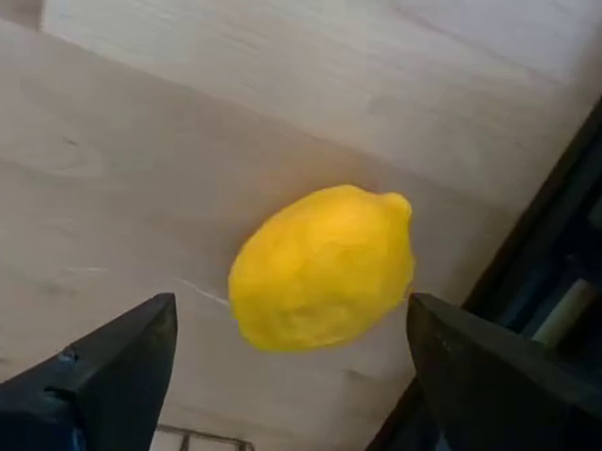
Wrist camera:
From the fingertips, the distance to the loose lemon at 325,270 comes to 0.9 in.
